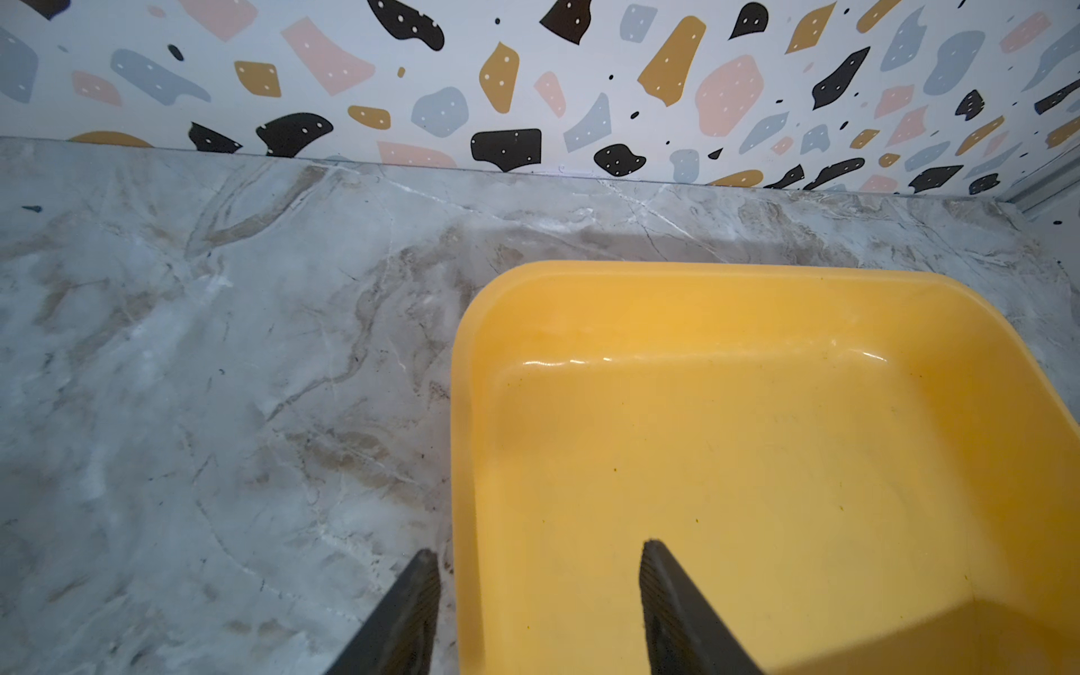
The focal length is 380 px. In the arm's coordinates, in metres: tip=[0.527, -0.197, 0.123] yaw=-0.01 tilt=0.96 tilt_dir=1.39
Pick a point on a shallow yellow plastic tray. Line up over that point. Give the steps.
Shallow yellow plastic tray: pixel (823, 425)
Where the gripper would land: (488, 561)
Error right in the image ≈ 0.210 m
Error up in the image ≈ 0.071 m
Image right, in the arm's axes = (cos(yaw), sin(yaw)) = (cos(-0.01), sin(-0.01)) = (1.000, -0.010)
Image up, in the arm's axes = (-sin(yaw), cos(yaw)) = (0.010, 1.000)
Move = error right · image right + error up · image up = 0.210 · (1.000, -0.010) + 0.071 · (0.010, 1.000) = (0.211, 0.069) m
New position = tip + move = (0.527, -0.197) + (0.211, 0.069) = (0.738, -0.128) m
Distance to move = √(0.211² + 0.069²) = 0.222 m
Lined up before moving (within 0.02 m)? 0.222 ≥ 0.02, so no
